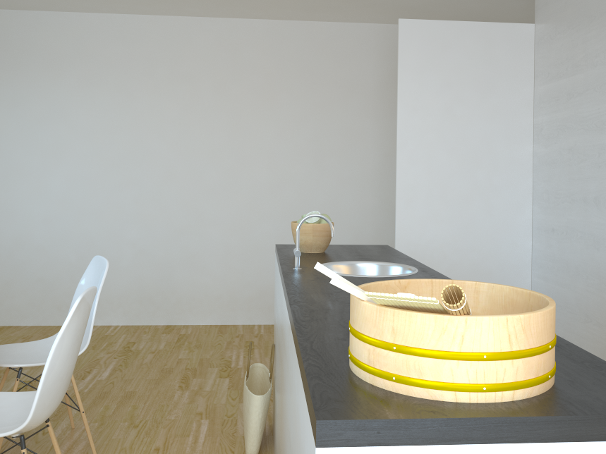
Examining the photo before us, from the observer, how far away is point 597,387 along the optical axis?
110 cm

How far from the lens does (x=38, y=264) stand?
5.44 meters

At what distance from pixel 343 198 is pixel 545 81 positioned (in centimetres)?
209

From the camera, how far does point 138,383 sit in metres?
4.03

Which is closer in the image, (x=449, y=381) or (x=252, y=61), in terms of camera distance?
(x=449, y=381)

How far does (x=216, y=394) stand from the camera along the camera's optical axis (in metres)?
3.84

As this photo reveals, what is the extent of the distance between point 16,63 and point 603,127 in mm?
4612

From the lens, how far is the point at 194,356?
4.62 meters

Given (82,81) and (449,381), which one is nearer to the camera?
(449,381)

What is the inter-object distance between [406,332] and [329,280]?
3.77 feet

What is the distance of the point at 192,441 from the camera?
10.4 ft

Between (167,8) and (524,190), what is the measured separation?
3197mm

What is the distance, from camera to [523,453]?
96cm

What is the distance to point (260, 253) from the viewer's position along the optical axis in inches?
219

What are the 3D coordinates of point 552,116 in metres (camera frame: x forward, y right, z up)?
(3.98, 1.62, 0.71)

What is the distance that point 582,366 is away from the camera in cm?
121

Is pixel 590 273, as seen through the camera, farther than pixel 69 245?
No

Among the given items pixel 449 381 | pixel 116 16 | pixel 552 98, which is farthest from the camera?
pixel 116 16

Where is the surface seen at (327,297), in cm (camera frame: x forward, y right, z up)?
(188, 7, -21)

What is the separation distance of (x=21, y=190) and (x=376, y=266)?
12.8ft

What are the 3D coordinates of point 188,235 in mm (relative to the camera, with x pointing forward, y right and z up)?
(5508, -999, -67)

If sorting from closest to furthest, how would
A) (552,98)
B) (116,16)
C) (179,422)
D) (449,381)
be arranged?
(449,381) → (179,422) → (552,98) → (116,16)

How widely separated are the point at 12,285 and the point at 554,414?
531cm
